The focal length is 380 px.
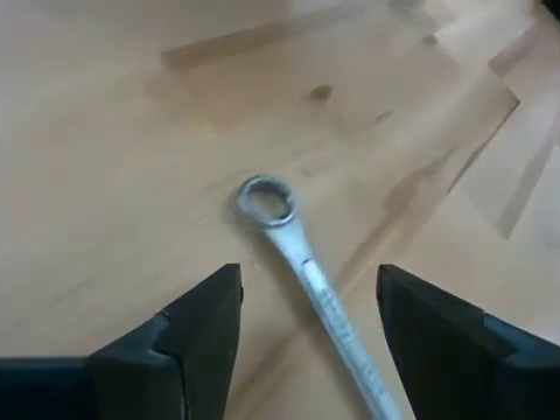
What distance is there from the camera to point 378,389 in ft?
0.44

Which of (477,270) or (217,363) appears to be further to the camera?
(477,270)

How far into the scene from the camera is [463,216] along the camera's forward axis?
0.21m

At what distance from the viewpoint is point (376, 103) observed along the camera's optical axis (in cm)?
21.7

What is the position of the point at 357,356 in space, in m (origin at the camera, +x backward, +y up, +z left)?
(-0.135, -0.053, -0.028)

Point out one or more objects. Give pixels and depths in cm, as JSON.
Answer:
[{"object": "silver wrench", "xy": [310, 278], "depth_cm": 14.0}, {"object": "pale wooden worktop", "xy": [63, 152], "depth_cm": 12.2}]

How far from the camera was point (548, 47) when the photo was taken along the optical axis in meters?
0.42

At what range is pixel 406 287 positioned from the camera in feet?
0.29

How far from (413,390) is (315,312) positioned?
0.06 m

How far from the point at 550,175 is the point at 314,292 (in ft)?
0.80

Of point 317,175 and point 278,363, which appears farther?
point 317,175

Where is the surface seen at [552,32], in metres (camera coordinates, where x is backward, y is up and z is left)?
(-0.449, 0.211, -0.323)

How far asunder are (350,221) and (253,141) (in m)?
0.06

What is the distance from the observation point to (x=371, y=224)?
17.3cm

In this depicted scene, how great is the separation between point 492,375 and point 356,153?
0.467ft

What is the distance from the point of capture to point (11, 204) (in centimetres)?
10.9

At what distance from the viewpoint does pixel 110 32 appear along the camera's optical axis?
0.15 meters

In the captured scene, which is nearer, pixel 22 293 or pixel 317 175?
pixel 22 293
